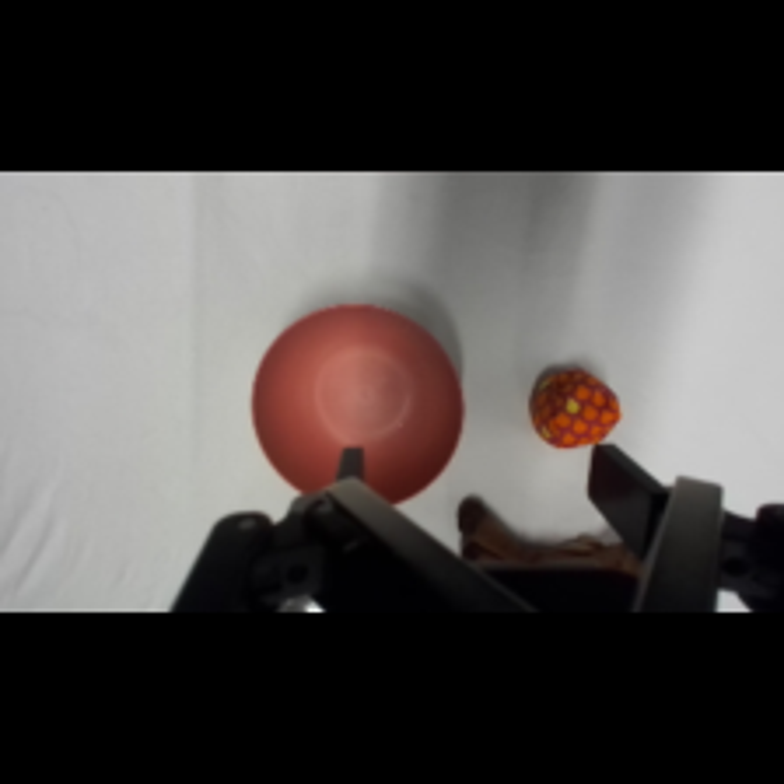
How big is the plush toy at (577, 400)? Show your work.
Physical size ≈ 6.0 cm
Endpoints: (577, 372), (577, 446)
Apparent size = 446 − 372 = 74 px
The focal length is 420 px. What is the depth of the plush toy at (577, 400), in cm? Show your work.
Distance from the camera = focal length × physical size / apparent size = 420 × 6.0 / 74 = 34.1 cm
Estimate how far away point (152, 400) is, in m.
0.414
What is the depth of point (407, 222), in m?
0.364
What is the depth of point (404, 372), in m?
0.391
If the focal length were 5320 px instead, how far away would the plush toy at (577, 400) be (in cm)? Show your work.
Distance from the camera = focal length × physical size / apparent size = 5320 × 6.0 / 74 = 431.4 cm
